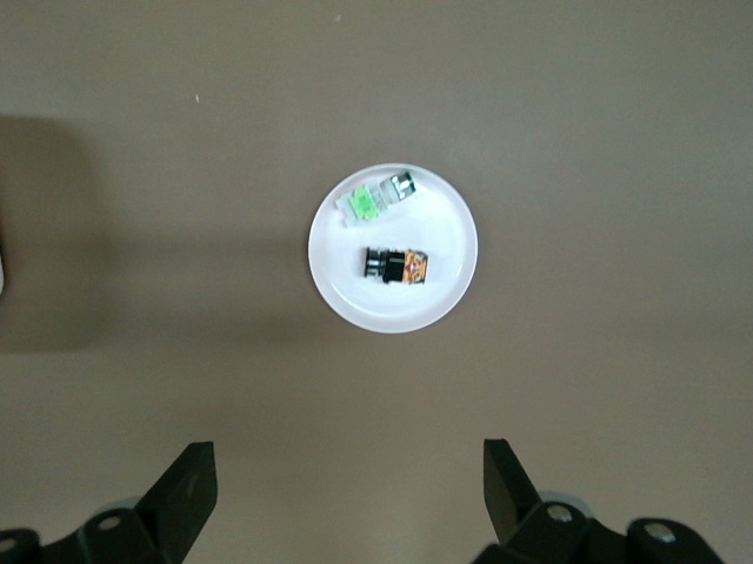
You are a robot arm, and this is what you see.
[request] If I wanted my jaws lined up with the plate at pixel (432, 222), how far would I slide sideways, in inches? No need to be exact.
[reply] Right by 3 inches.
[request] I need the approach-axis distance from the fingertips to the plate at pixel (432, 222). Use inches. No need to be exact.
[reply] 14 inches.
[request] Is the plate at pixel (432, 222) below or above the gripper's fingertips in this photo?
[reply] Above.
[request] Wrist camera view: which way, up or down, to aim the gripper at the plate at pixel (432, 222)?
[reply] Up.
